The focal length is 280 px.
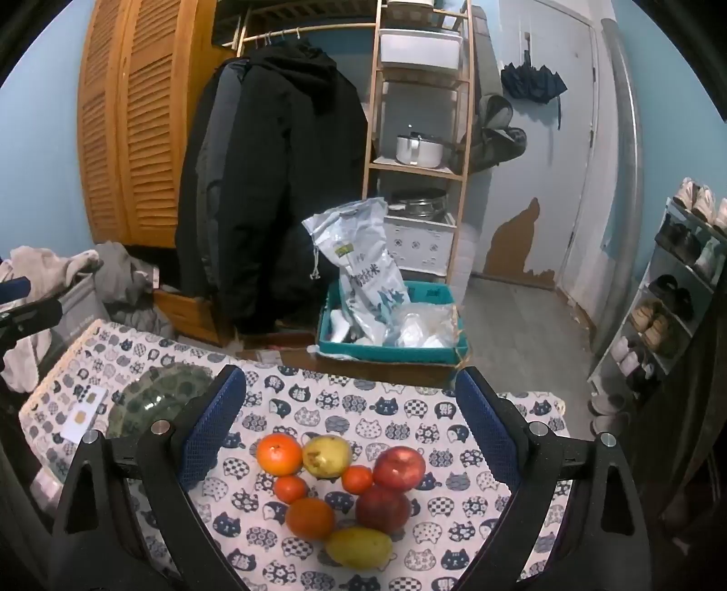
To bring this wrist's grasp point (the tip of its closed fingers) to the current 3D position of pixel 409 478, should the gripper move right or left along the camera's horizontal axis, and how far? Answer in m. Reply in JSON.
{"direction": "right", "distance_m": 0.075}

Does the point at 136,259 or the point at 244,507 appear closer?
the point at 244,507

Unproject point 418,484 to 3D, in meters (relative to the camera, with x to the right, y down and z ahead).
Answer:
(0.102, 0.287, 0.344)

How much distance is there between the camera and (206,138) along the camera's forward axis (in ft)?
1.915

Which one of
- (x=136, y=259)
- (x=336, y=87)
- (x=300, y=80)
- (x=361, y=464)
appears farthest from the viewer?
(x=136, y=259)

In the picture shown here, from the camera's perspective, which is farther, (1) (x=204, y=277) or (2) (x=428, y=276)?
(2) (x=428, y=276)

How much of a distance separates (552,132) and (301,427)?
182.1 centimetres

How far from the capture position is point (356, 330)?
27.78 inches

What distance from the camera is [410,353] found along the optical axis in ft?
2.011

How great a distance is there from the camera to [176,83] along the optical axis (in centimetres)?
52.0

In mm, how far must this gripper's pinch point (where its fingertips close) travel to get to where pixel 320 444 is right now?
268

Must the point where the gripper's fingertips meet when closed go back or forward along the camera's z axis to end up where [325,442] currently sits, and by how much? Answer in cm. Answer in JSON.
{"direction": "forward", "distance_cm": 21.1}

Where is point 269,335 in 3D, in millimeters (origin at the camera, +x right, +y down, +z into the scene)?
(-286, 142, 942)

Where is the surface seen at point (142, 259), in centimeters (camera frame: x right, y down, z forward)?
(-91.3, -15.3, 97.5)

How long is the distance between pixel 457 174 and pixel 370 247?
0.358 m

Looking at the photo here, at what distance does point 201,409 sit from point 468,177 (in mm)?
1139

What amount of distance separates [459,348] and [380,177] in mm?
699

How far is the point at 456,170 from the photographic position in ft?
2.642

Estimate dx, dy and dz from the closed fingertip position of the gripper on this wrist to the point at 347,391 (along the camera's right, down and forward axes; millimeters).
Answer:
(-8, 134, 343)

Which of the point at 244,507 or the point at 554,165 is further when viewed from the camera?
the point at 554,165

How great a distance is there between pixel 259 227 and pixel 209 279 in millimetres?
259

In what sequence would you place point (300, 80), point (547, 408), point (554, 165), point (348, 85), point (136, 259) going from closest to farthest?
1. point (547, 408)
2. point (300, 80)
3. point (348, 85)
4. point (136, 259)
5. point (554, 165)

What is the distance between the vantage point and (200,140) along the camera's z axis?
59.6 centimetres

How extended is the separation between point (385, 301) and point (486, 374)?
0.646m

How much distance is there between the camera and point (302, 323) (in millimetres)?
999

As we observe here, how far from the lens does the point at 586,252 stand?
4.190 ft

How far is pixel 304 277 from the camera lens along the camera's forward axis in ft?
2.444
